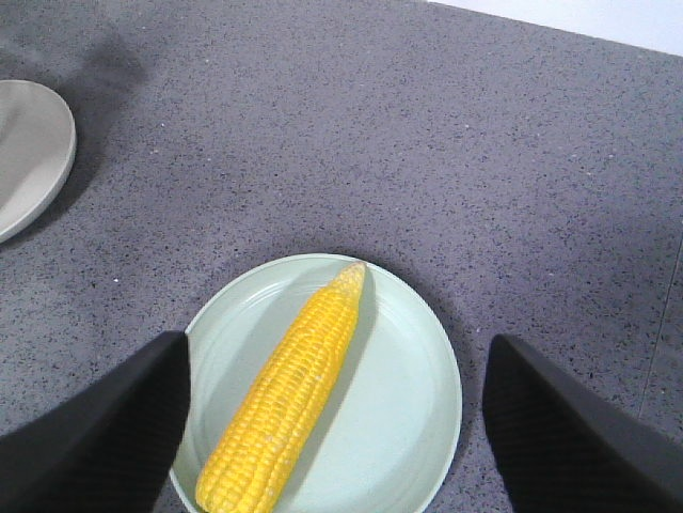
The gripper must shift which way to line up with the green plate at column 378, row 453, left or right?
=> Right
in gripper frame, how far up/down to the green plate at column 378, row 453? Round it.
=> 18 centimeters down
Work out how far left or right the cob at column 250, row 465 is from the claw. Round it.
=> 5 centimeters left
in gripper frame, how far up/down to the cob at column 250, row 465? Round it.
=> 16 centimeters down
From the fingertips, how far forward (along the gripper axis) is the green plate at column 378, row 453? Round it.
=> 17 centimeters
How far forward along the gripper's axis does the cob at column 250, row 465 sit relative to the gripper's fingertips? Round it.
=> 14 centimeters
